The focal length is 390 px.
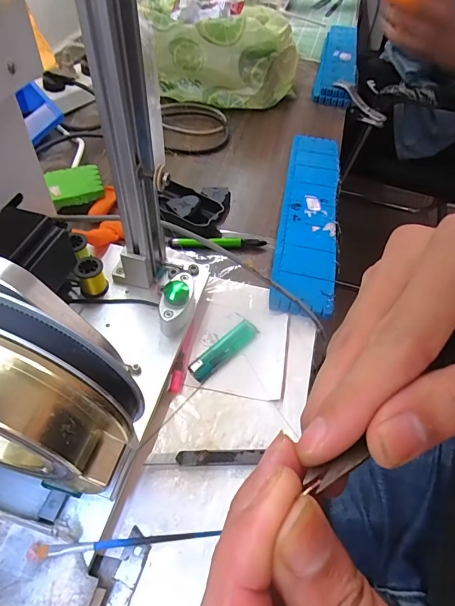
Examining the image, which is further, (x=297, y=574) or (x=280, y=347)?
(x=280, y=347)

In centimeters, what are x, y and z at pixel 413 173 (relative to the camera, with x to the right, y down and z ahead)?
(47.9, -33.5, 100.5)

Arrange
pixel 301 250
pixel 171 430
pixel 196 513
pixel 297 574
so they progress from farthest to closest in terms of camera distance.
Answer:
pixel 301 250 > pixel 171 430 > pixel 196 513 > pixel 297 574

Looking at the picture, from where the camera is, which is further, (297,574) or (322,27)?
(322,27)

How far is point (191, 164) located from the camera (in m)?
0.577

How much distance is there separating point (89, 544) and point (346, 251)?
1.514 meters

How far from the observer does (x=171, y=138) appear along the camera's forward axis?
0.620 meters

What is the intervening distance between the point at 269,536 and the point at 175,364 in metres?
0.276

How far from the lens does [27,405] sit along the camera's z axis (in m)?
0.147

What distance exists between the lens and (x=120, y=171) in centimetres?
30.1

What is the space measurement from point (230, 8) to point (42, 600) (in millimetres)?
797

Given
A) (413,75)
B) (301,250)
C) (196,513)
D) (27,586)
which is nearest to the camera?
(27,586)

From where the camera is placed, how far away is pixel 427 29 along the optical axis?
579 millimetres

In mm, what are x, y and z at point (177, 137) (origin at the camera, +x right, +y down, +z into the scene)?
(-80, -264, 623)

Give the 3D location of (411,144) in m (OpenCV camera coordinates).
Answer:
(0.450, -0.389, 0.957)

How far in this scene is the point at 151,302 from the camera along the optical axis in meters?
0.387

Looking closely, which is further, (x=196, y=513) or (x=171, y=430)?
(x=171, y=430)

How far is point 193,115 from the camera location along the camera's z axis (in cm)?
66.1

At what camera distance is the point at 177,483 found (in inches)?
11.94

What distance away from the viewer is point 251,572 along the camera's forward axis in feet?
0.273

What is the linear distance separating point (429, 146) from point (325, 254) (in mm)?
699

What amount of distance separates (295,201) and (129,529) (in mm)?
412

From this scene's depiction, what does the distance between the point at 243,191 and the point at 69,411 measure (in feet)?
1.442
